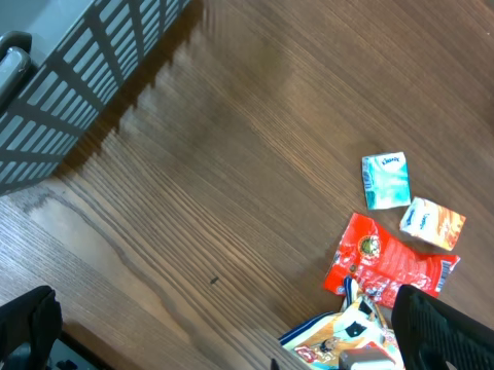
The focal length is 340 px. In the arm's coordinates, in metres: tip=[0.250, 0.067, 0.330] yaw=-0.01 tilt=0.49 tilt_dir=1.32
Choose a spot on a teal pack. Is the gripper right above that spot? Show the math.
Teal pack: pixel (385, 174)
Where the gripper would land: (192, 215)
Gap right in the image ≈ 0.253 m
Gap up in the image ≈ 0.058 m
Image right, in the arm's axes = (cos(yaw), sin(yaw)) = (cos(-0.01), sin(-0.01)) = (1.000, -0.010)
Image up, in the arm's axes = (-sin(yaw), cos(yaw)) = (0.010, 1.000)
Move = gap right × image right + gap up × image up = 0.253 × (1.000, -0.010) + 0.058 × (0.010, 1.000) = (0.254, 0.055) m
New position = tip + move = (0.250, 0.067) + (0.254, 0.055) = (0.504, 0.122) m
Distance to move = √(0.254² + 0.055²) = 0.260 m
Lined up (within 0.02 m)? 0.260 ≥ 0.02, so no
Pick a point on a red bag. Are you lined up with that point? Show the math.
Red bag: pixel (374, 258)
Where the gripper would land: (192, 215)
Gap right in the image ≈ 0.244 m
Gap up in the image ≈ -0.057 m
Image right, in the arm's axes = (cos(yaw), sin(yaw)) = (cos(-0.01), sin(-0.01)) = (1.000, -0.010)
Image up, in the arm's axes = (-sin(yaw), cos(yaw)) = (0.010, 1.000)
Move = gap right × image right + gap up × image up = 0.244 × (1.000, -0.010) + (-0.057) × (0.010, 1.000) = (0.243, -0.059) m
New position = tip + move = (0.250, 0.067) + (0.243, -0.059) = (0.493, 0.008) m
Distance to move = √(0.243² + (-0.059)²) = 0.250 m
Lined up (within 0.02 m)? 0.250 ≥ 0.02, so no
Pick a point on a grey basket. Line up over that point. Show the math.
Grey basket: pixel (3, 121)
Where the gripper would land: (192, 215)
Gap right in the image ≈ -0.119 m
Gap up in the image ≈ 0.072 m
Image right, in the arm's axes = (cos(yaw), sin(yaw)) = (cos(-0.01), sin(-0.01)) = (1.000, -0.010)
Image up, in the arm's axes = (-sin(yaw), cos(yaw)) = (0.010, 1.000)
Move = gap right × image right + gap up × image up = -0.119 × (1.000, -0.010) + 0.072 × (0.010, 1.000) = (-0.118, 0.073) m
New position = tip + move = (0.250, 0.067) + (-0.118, 0.073) = (0.132, 0.140) m
Distance to move = √((-0.118)² + 0.073²) = 0.139 m
Lined up already (within 0.02 m)? 0.139 ≥ 0.02, so no
